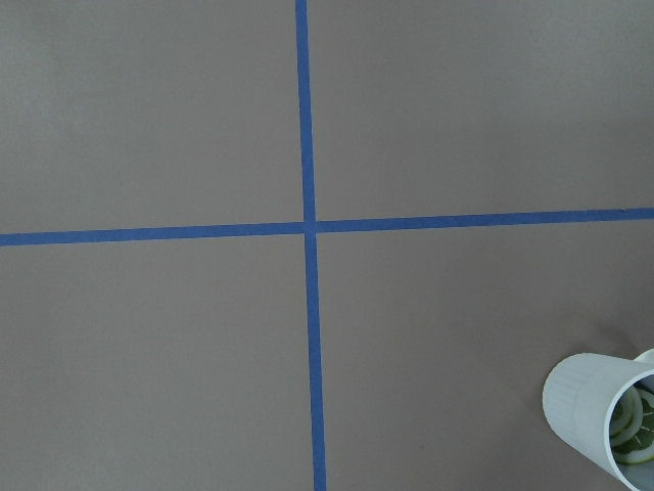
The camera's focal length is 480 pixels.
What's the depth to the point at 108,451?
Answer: 38.3 cm
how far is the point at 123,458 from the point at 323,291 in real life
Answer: 21.1 cm
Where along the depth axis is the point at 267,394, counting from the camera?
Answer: 38.8 cm
